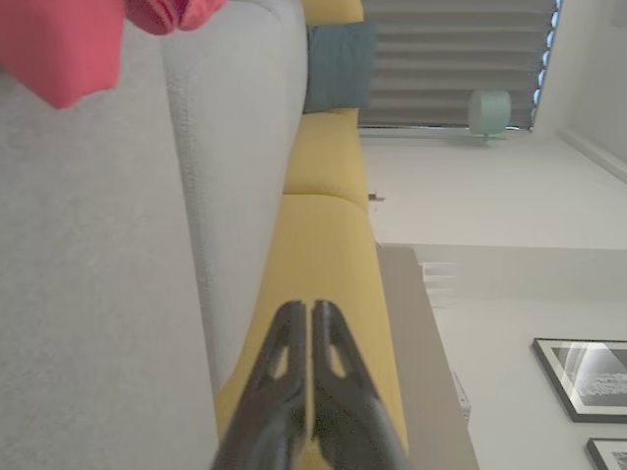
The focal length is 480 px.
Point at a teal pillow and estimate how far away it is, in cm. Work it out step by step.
Location: (340, 42)
Opposite edges: (338, 107), (342, 25)
Size in pixels = √((342 - 338)² + (107 - 25)²) = 82 px
Physical size ≈ 42.6 cm
Depth = focal length × physical size / size in pixels = 480 × 42.6 / 82 = 249.4 cm
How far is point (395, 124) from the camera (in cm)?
375.9
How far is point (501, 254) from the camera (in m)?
2.109
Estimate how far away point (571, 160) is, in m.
3.133
